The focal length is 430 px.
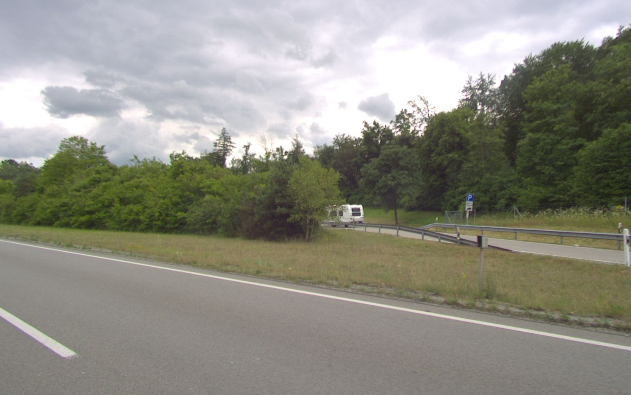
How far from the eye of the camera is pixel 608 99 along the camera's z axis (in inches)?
1581

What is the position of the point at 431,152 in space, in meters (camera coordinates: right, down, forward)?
(16.21, -6.12, 59.22)

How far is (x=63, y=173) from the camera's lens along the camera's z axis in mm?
63184

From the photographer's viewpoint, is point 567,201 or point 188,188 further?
point 567,201

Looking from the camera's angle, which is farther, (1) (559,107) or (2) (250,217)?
(1) (559,107)

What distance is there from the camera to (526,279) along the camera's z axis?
34.0 ft

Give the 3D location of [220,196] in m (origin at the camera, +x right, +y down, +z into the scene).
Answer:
(-7.02, -0.08, 31.86)

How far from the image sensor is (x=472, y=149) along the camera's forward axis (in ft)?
178

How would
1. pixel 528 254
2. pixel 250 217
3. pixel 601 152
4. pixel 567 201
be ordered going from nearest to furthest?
pixel 528 254 → pixel 250 217 → pixel 601 152 → pixel 567 201

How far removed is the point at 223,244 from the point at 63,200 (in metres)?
33.3

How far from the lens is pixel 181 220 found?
1301 inches

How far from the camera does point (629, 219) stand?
80.9 ft

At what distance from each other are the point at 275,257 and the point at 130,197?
26.7 m

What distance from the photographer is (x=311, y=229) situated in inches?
986

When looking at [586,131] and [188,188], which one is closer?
[188,188]

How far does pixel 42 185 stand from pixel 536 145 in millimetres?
65443

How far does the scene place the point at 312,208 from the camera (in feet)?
78.1

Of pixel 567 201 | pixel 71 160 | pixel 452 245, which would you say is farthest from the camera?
pixel 71 160

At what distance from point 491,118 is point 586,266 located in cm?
4059

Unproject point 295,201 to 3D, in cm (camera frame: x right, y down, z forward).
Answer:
(-112, 23, 2484)

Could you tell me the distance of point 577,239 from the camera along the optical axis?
1027 inches

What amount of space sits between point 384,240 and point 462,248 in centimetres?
876

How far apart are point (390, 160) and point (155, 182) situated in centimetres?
2767
